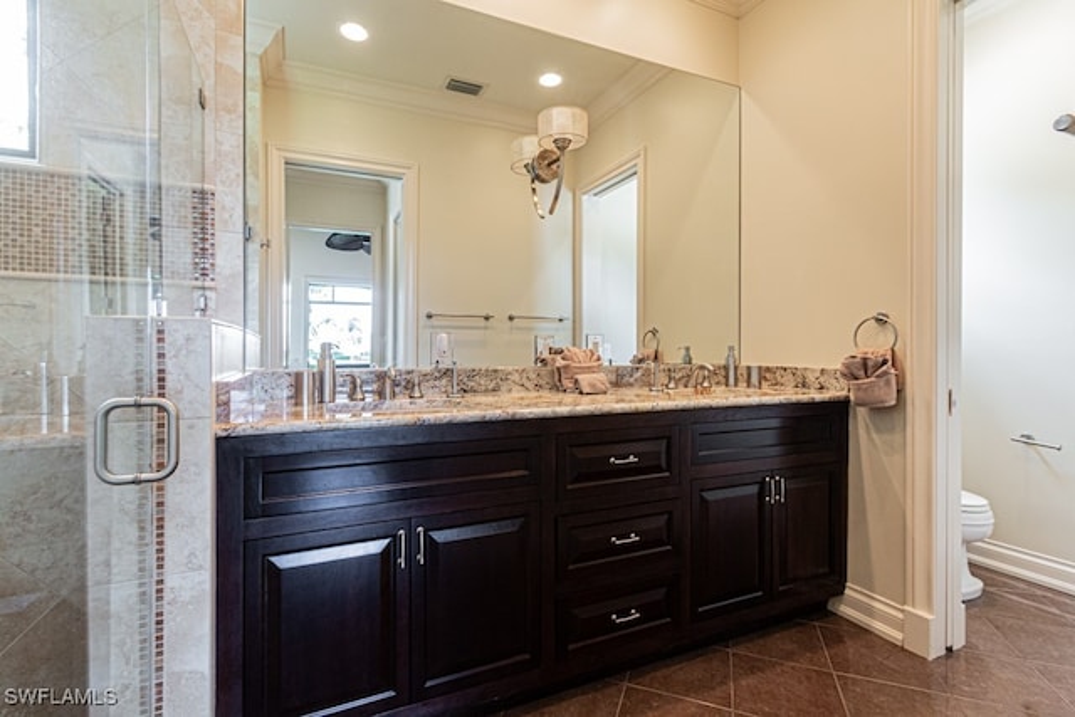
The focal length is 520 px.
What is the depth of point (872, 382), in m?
1.94
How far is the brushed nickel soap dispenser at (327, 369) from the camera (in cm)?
176.7
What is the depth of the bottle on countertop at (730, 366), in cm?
255.9
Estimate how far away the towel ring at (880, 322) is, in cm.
199.2
